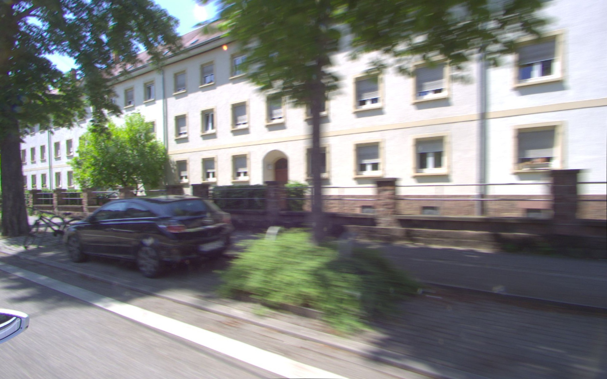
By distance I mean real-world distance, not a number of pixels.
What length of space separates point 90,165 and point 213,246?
17715 millimetres

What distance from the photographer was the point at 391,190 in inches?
310

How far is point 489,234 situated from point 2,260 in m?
10.7

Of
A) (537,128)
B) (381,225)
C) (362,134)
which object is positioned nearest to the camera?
(381,225)

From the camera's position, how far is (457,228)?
7.06 metres

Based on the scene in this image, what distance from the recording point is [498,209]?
11.7 m

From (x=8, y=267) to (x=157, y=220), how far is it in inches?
142

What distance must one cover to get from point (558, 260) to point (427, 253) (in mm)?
2288

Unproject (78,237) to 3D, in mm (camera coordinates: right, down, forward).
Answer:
(-4896, 874, 6730)

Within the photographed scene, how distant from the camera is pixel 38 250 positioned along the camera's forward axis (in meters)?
7.90

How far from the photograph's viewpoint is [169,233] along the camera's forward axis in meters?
5.39

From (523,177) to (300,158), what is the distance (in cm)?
970

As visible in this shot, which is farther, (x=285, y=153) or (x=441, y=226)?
(x=285, y=153)

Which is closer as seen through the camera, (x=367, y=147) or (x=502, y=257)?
(x=502, y=257)

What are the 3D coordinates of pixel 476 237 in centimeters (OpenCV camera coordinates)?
(380, 89, 681)

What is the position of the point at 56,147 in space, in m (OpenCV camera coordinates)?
(-25.84, -4.82, 32.37)

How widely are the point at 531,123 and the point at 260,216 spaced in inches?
400

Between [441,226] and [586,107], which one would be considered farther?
[586,107]

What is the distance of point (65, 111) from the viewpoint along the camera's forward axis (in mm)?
10825

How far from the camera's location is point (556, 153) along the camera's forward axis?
429 inches

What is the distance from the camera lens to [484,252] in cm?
646

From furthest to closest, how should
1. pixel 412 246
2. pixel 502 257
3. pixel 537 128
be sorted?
pixel 537 128 > pixel 412 246 > pixel 502 257

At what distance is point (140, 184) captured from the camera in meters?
24.3
